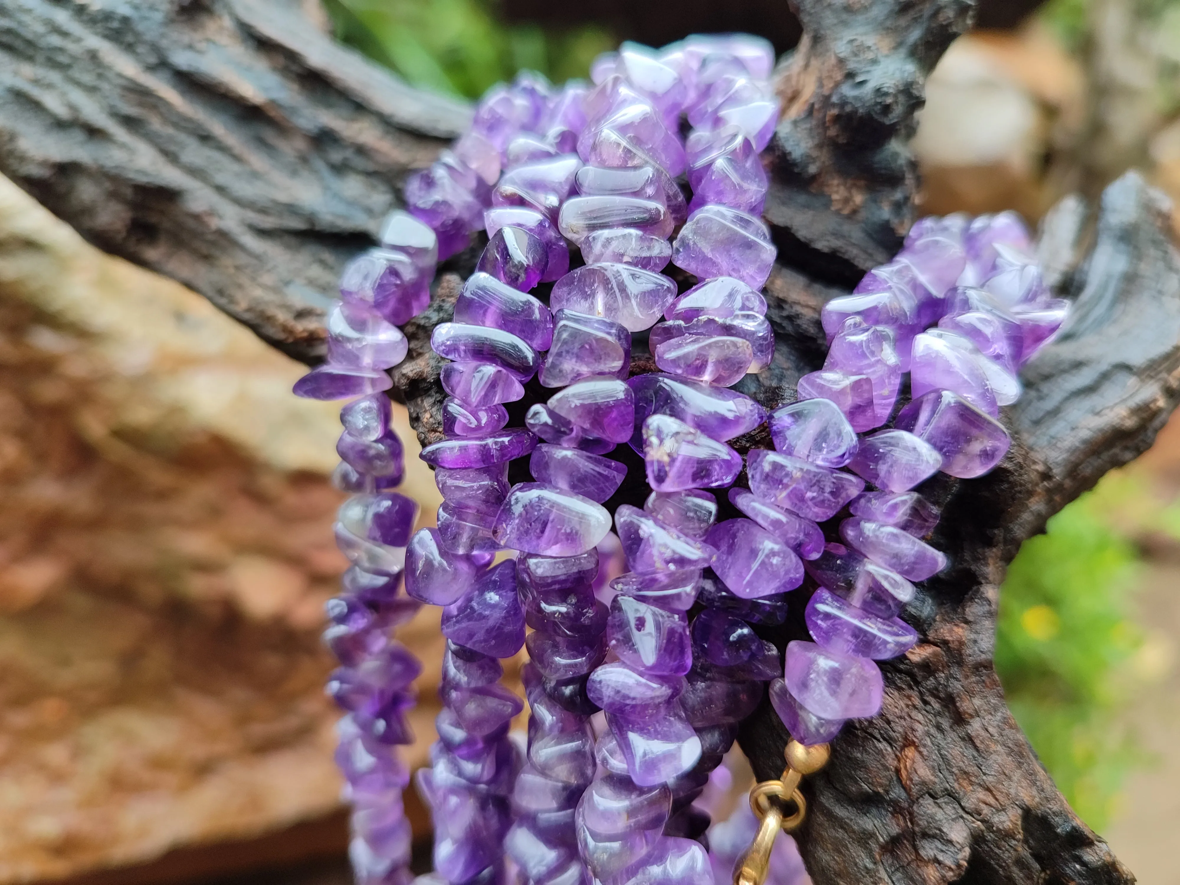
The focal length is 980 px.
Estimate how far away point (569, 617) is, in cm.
7.6
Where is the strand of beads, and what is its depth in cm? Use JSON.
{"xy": [916, 444], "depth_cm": 7.3}
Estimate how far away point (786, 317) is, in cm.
8.5
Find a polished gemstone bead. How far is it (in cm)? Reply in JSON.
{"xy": [694, 406], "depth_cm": 7.3}
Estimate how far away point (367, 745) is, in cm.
9.8
